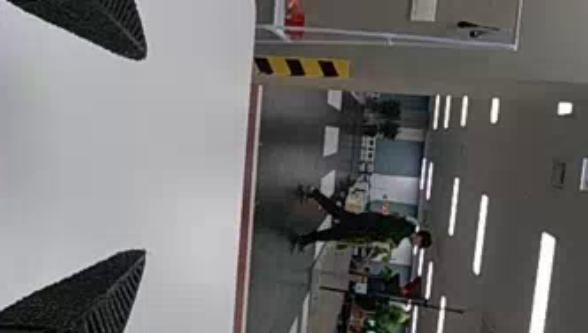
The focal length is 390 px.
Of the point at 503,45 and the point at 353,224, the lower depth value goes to the point at 503,45.
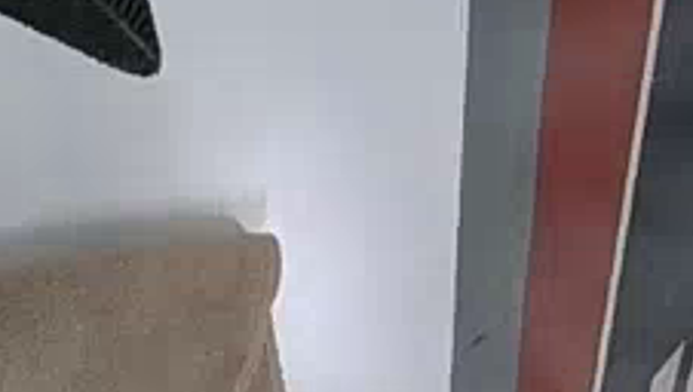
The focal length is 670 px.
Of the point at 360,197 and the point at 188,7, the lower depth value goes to the point at 188,7.
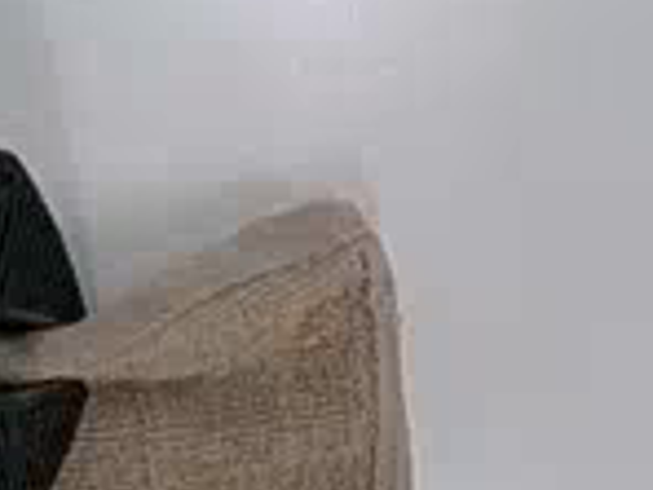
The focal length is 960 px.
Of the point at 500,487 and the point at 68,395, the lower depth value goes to the point at 68,395.
